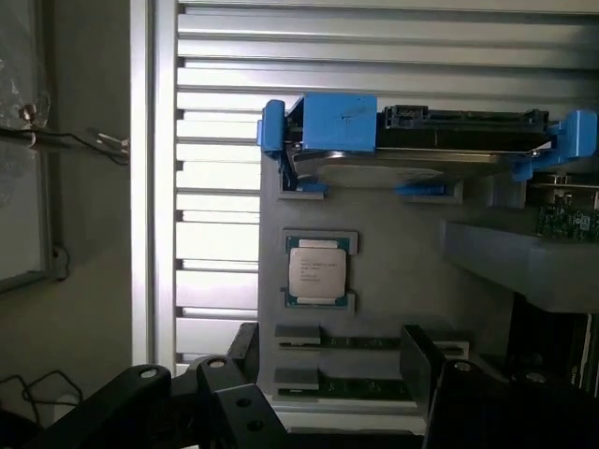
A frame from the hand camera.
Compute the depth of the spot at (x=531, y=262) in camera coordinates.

16.1 cm.

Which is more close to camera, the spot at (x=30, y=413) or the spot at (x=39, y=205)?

The spot at (x=39, y=205).

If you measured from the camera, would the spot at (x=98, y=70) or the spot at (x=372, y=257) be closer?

The spot at (x=372, y=257).

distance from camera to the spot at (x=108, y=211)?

112.1 cm.

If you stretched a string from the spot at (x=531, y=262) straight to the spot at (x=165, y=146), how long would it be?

26.1 cm.

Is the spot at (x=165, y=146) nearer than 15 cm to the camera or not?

No.

